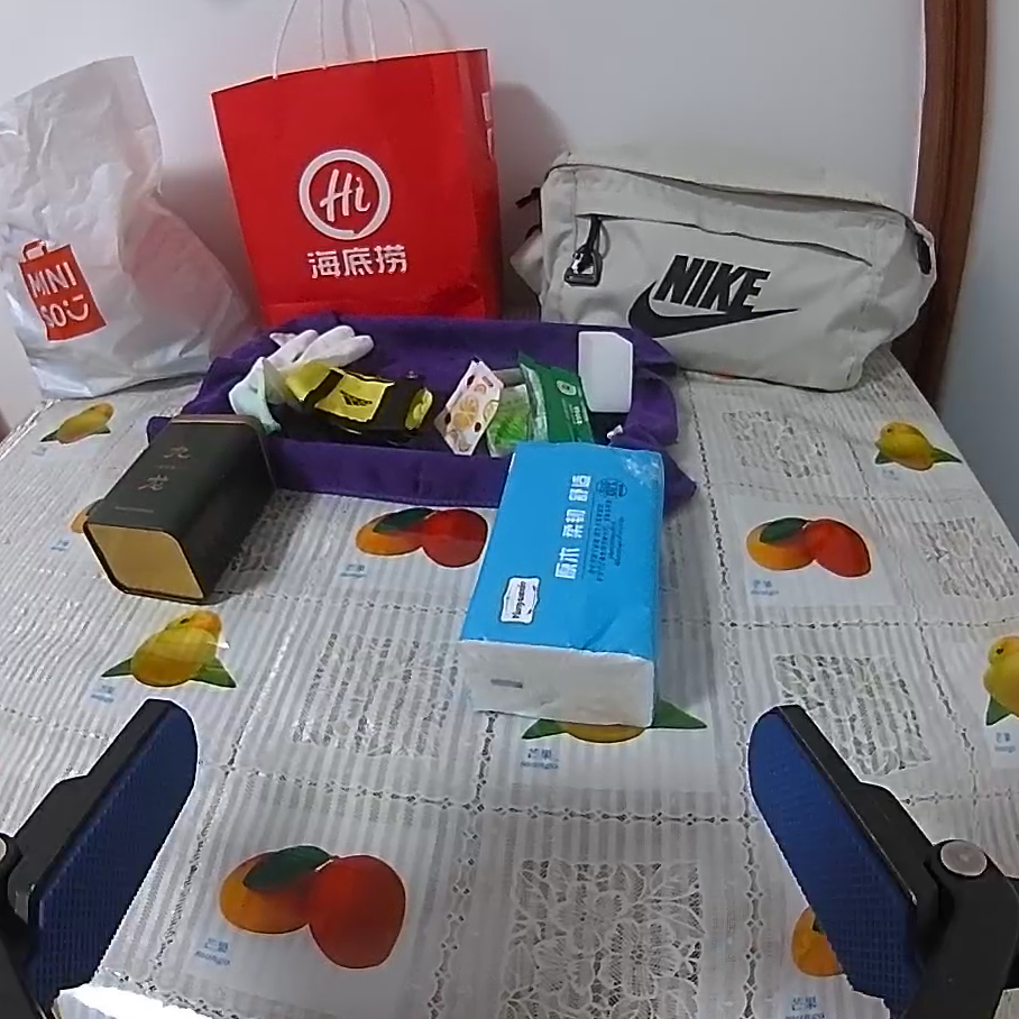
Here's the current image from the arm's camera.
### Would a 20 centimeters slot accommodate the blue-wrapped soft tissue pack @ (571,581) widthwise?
yes

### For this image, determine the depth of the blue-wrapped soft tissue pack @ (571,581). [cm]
approximately 31.8 centimeters

